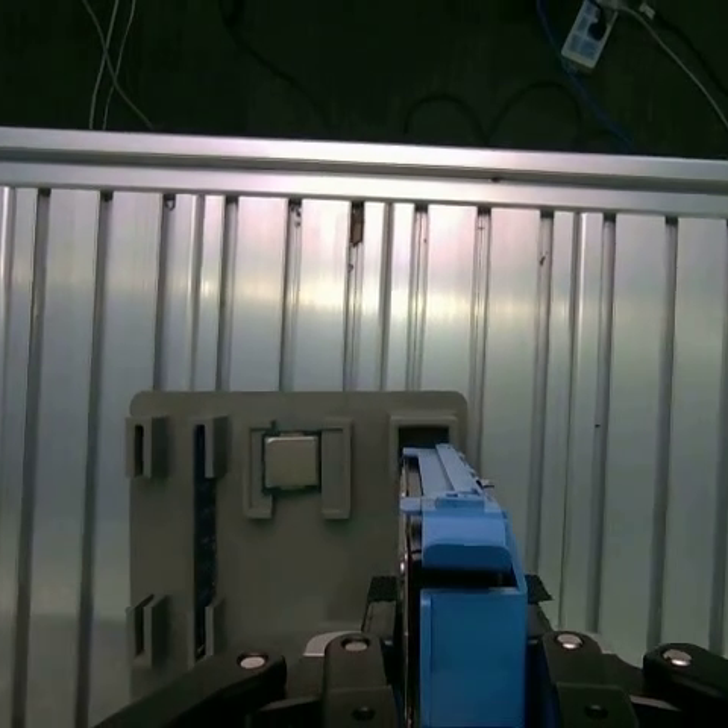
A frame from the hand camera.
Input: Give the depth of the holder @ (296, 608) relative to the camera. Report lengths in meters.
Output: 0.369 meters
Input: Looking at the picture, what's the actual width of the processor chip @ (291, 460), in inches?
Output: 1.3 inches
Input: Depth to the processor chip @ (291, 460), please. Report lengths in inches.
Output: 14.2 inches
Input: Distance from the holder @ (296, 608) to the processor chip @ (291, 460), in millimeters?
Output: 93 millimeters
